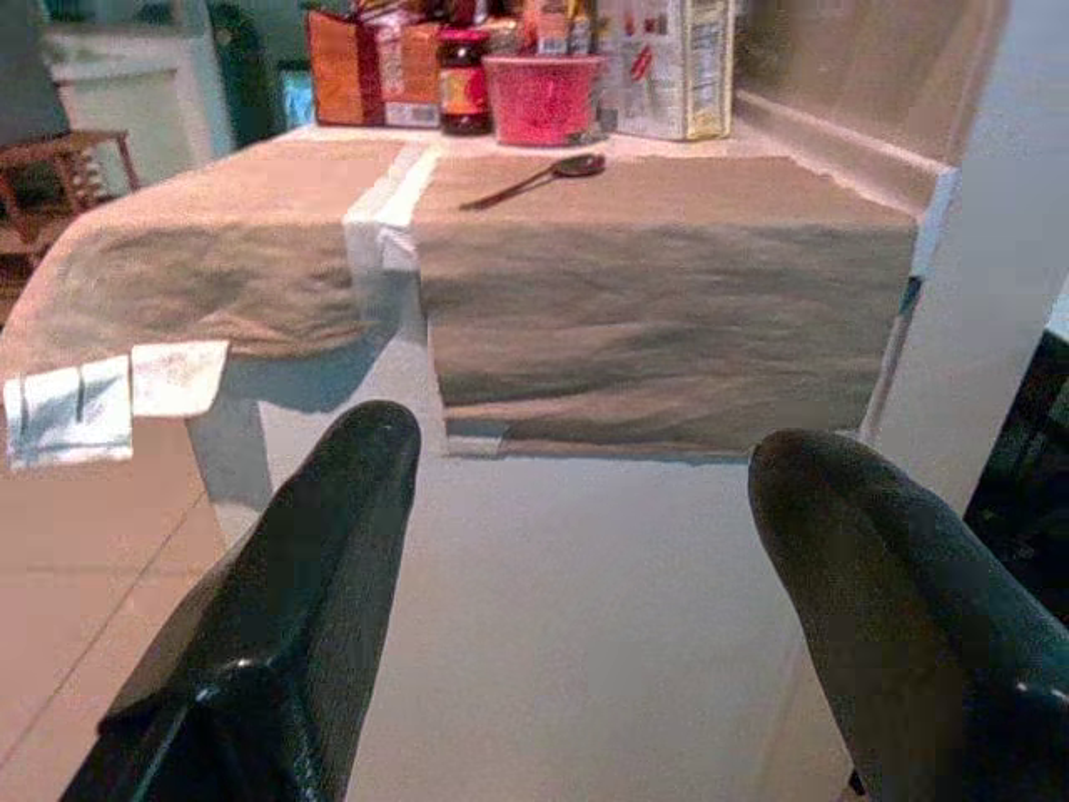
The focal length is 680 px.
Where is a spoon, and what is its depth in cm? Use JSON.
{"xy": [538, 172], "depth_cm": 56.2}
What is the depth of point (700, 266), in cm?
44.9
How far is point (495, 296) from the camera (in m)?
0.46
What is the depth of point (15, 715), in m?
0.97
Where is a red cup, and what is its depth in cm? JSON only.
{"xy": [542, 97], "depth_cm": 66.3}
